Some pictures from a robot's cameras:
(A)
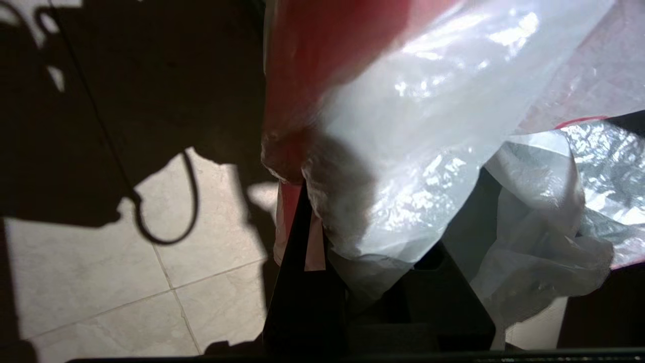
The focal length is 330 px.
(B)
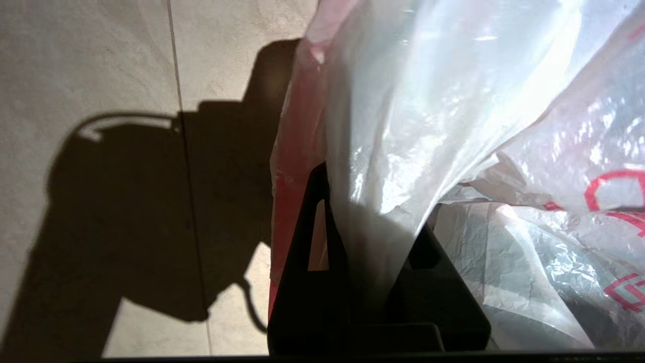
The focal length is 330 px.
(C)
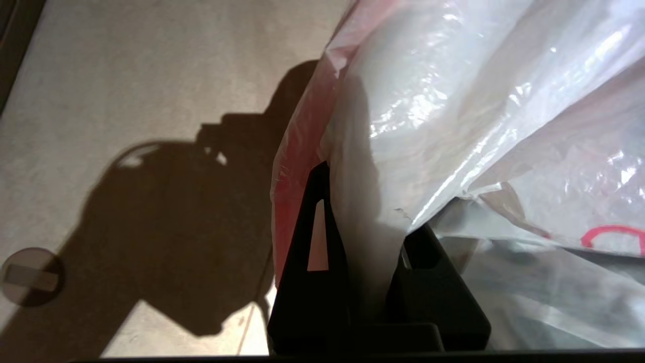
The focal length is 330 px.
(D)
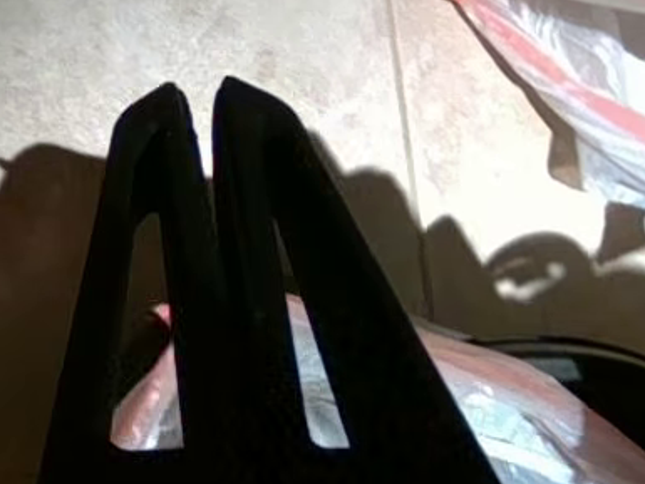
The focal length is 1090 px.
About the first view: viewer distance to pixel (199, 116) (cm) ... 34
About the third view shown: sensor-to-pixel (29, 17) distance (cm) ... 33
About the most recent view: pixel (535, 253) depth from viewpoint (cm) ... 64
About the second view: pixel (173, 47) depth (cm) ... 33
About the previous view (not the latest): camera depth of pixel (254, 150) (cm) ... 36
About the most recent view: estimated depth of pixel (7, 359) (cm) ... 56
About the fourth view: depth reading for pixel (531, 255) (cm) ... 64
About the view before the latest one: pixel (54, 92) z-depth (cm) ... 34
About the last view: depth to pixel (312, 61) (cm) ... 59
